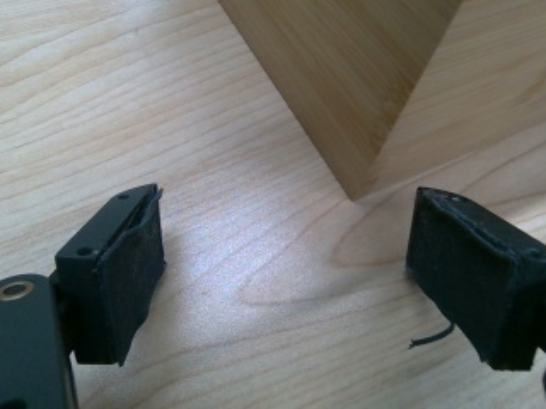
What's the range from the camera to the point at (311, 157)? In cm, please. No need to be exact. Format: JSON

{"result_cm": 12}

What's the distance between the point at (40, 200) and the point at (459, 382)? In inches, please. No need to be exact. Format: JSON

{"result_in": 5}

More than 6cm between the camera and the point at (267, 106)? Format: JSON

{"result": true}

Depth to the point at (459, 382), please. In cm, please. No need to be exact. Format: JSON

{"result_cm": 9}

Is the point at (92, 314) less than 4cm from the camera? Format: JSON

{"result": false}

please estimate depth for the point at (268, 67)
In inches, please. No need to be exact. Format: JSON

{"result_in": 5}

